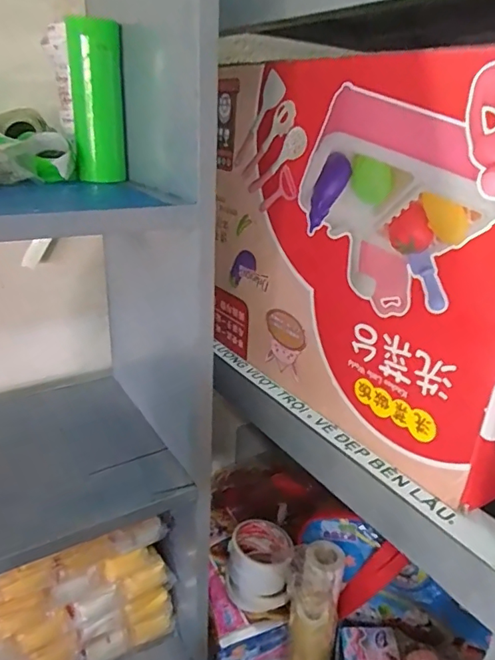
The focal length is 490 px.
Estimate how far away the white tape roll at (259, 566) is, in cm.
70.5
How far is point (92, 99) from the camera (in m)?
0.464
